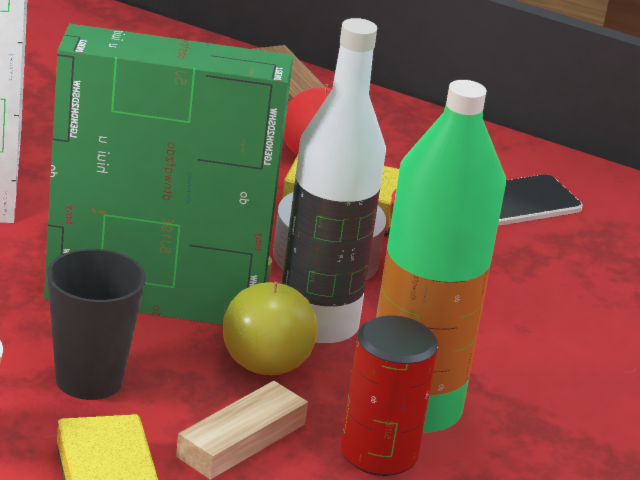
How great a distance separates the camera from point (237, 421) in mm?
1708

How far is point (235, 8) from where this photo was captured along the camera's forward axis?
2400 mm

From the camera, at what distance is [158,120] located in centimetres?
176.6

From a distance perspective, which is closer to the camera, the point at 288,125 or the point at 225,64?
the point at 225,64

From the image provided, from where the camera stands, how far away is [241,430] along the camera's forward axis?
1.70 m

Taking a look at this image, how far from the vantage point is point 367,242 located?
71.98 inches

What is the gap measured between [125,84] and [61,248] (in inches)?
7.06

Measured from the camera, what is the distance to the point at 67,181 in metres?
1.80

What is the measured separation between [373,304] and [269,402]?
22.8 centimetres

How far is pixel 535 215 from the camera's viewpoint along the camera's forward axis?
2.10 m

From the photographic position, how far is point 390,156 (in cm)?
217.9

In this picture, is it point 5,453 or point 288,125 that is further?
point 288,125

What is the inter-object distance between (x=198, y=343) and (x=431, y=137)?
32.4cm

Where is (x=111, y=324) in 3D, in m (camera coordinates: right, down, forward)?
(-0.173, 0.070, 1.702)

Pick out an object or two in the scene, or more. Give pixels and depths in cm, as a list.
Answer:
- bottle (446,242): 166.5 cm
- cup (93,324): 169.7 cm

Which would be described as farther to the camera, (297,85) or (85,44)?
(297,85)

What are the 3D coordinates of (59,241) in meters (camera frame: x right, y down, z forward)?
(-0.233, 0.001, 1.837)

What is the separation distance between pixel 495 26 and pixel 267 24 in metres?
0.29
